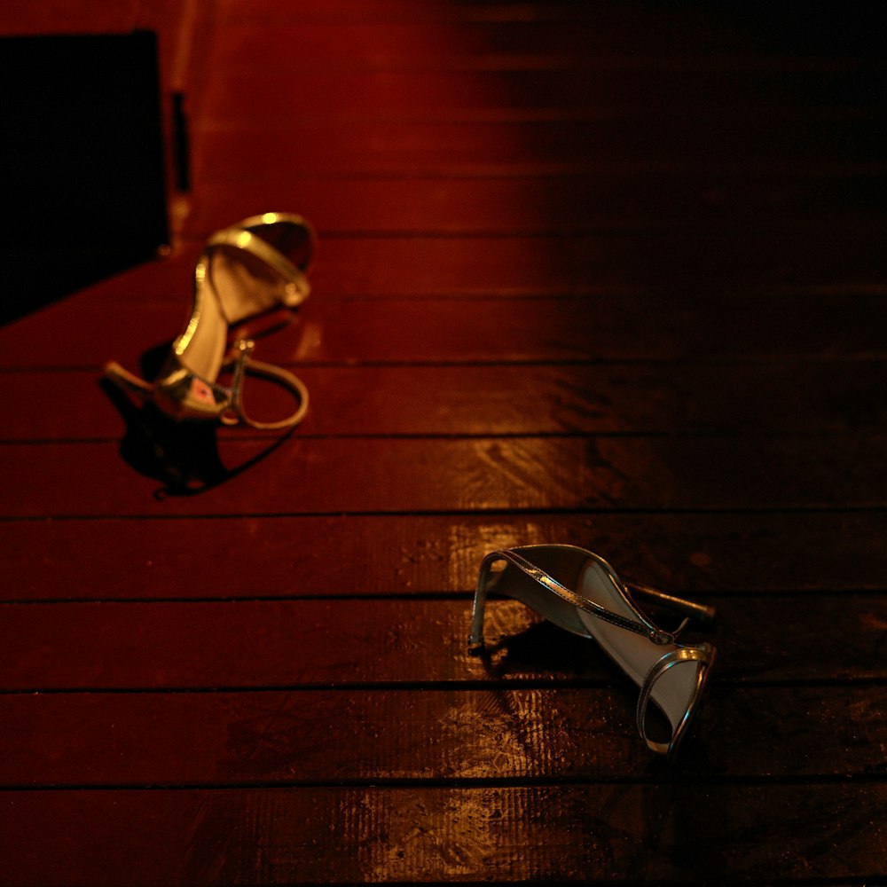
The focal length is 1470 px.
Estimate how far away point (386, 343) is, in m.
1.432
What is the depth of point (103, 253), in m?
1.536
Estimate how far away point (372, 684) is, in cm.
112.0
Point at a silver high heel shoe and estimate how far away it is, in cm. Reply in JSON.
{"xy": [609, 624], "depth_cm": 111.9}
